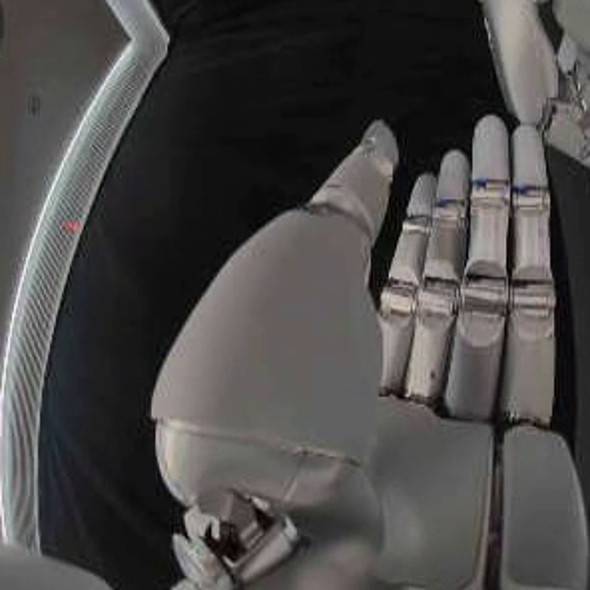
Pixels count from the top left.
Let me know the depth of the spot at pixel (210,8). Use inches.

46.9 inches

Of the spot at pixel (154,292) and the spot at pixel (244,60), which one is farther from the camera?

the spot at pixel (244,60)

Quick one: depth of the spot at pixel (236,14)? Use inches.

46.5 inches

